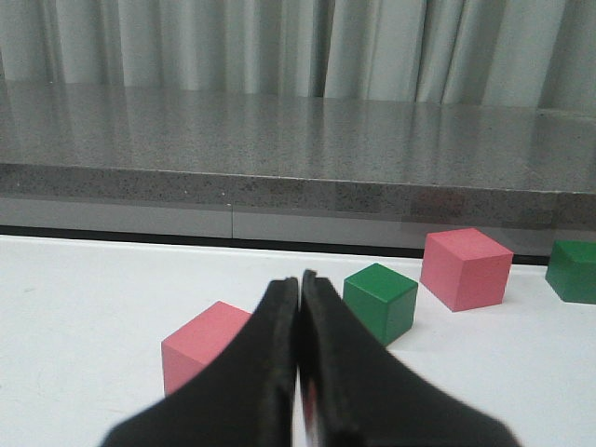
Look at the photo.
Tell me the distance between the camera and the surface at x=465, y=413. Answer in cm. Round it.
Its depth is about 6 centimetres.
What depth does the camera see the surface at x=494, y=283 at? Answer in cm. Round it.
Around 46 centimetres.
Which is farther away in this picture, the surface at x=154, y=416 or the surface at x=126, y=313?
I think the surface at x=126, y=313.
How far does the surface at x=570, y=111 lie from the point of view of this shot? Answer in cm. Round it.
The camera is 109 centimetres from the surface at x=570, y=111.
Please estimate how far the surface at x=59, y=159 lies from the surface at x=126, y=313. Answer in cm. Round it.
Just about 23 centimetres.
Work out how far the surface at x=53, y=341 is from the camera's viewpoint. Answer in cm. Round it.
Maybe 40 centimetres.
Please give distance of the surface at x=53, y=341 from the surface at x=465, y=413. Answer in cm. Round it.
Estimated: 42 centimetres.
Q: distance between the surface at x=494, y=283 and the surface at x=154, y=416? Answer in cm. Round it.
Looks like 46 centimetres.
